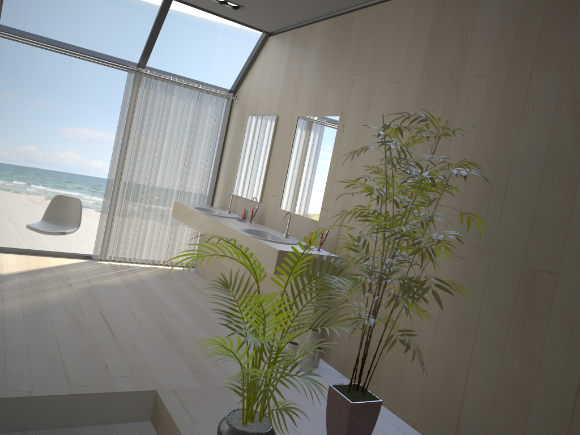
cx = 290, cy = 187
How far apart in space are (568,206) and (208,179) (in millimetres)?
4115

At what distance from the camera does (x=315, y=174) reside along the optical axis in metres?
4.22

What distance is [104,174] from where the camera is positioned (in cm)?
1491

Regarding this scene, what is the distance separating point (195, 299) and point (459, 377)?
2.63 m

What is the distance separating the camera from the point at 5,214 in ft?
45.8

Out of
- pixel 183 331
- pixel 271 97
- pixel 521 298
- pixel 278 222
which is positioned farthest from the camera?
pixel 271 97

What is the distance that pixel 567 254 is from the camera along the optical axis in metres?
2.32

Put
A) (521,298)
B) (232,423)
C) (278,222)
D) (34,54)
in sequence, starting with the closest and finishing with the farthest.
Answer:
(232,423) → (521,298) → (278,222) → (34,54)

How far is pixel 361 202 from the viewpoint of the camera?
11.9ft

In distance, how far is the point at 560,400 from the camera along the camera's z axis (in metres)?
2.24

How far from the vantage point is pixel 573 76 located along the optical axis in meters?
2.43

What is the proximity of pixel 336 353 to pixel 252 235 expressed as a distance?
106cm

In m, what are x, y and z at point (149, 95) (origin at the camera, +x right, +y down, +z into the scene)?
(-1.50, -0.98, 5.34)

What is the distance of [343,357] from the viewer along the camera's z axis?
353 cm

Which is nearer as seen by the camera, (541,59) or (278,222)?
(541,59)

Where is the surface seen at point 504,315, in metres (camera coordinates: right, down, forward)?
(1.09, 0.65, 2.53)

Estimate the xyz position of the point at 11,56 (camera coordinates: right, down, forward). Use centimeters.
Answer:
(-755, -355, 1360)

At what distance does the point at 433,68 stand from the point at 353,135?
0.84m

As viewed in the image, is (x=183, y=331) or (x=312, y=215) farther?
(x=312, y=215)

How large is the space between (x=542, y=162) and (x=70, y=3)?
48.2 ft

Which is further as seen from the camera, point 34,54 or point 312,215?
point 34,54

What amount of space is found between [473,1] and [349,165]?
4.62ft

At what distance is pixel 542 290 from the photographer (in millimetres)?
2390
